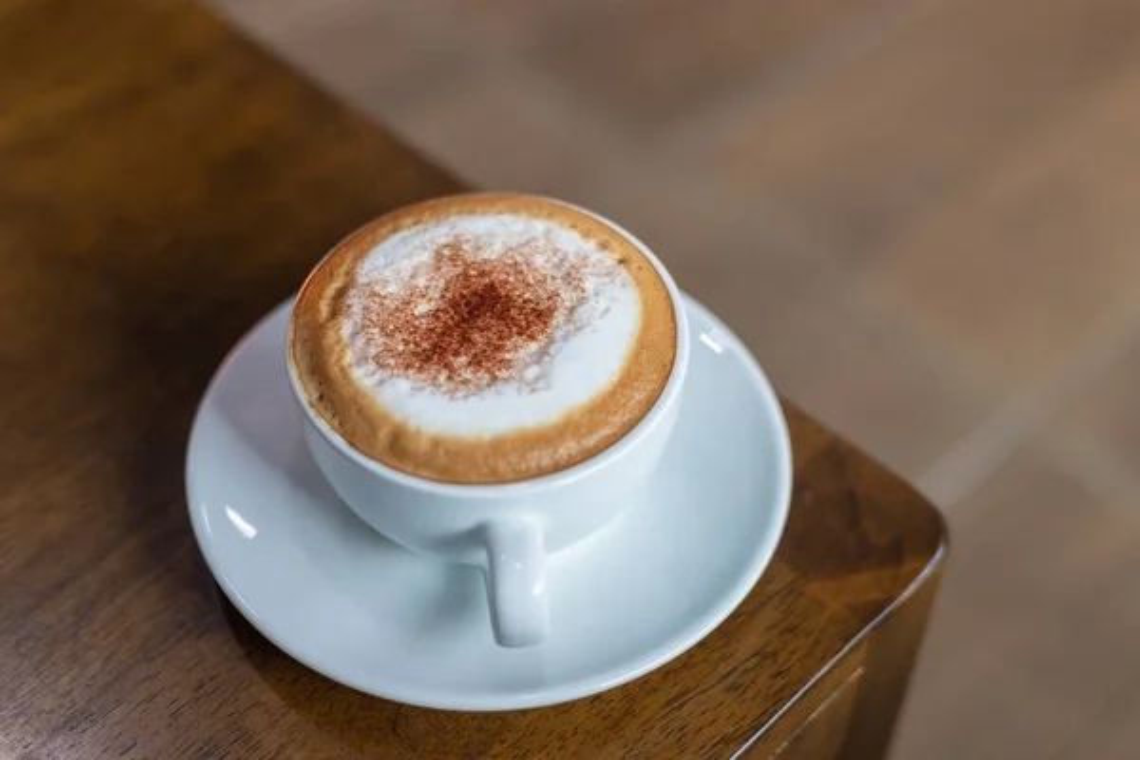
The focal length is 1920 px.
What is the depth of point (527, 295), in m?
0.473
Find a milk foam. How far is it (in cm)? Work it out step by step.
Location: (540, 367)
Edge pixels: (342, 333), (639, 325)
Apparent size = √((639 - 342)² + (333 - 325)²) = 297 px
Real size ≈ 7.1 cm
Depth = focal length × real size / apparent size = 1920 × 7.1 / 297 = 45.9 cm
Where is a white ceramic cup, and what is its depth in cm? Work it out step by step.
Location: (506, 508)
Edge pixels: (373, 527), (662, 451)
Apparent size = √((662 - 373)² + (527 - 451)²) = 299 px
Real size ≈ 7.0 cm
Depth = focal length × real size / apparent size = 1920 × 7.0 / 299 = 44.9 cm
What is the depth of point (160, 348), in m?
0.563
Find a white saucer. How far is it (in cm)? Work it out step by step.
Location: (443, 603)
Edge pixels: (204, 551), (779, 534)
Apparent size = √((779 - 204)² + (551 - 534)²) = 575 px
Real size ≈ 14.5 cm
Depth = focal length × real size / apparent size = 1920 × 14.5 / 575 = 48.4 cm
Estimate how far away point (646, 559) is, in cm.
48.7
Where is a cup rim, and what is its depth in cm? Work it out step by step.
Location: (532, 481)
Edge pixels: (320, 432), (688, 356)
Apparent size = √((688 - 320)² + (432 - 356)²) = 376 px
Real size ≈ 8.9 cm
Depth = focal length × real size / apparent size = 1920 × 8.9 / 376 = 45.4 cm
